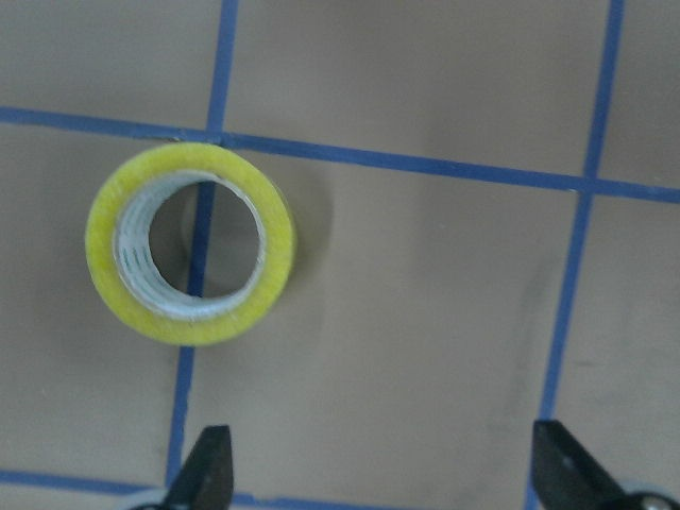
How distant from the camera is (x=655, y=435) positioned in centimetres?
33.5

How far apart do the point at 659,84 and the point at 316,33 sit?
221mm

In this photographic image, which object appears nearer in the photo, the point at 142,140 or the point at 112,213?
the point at 112,213

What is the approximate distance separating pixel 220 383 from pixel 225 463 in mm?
194

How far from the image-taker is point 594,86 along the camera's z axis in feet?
1.022

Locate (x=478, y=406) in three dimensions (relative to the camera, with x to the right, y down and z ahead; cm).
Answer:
(8.9, 10.4, 32.9)

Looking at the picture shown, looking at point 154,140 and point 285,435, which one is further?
point 285,435

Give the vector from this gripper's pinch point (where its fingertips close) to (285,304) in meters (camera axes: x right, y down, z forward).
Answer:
(-0.050, -0.026, 0.159)

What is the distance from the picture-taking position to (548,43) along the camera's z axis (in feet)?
1.010

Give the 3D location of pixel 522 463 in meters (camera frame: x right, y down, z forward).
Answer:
(0.120, 0.145, 0.334)

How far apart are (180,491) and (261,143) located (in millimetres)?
233

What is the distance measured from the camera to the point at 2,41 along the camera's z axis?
29.7 cm

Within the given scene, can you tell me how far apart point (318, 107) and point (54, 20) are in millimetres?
168

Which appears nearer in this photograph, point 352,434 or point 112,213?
point 112,213

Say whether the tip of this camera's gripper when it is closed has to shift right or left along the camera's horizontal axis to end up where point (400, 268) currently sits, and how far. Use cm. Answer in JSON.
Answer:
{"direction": "right", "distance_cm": 2.4}

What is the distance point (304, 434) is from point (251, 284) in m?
0.122

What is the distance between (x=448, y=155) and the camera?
31.3 centimetres

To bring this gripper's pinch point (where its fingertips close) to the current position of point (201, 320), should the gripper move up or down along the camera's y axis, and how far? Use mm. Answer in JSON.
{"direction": "up", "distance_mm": 22}

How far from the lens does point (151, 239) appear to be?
312mm

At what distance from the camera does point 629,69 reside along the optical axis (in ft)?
1.020

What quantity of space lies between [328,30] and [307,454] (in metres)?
0.274

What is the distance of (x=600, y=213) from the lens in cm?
32.0

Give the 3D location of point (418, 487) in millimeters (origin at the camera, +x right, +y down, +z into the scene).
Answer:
(49, 160, 334)

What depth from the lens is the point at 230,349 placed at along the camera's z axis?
0.321m

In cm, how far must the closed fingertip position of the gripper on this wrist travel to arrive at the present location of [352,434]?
18.0
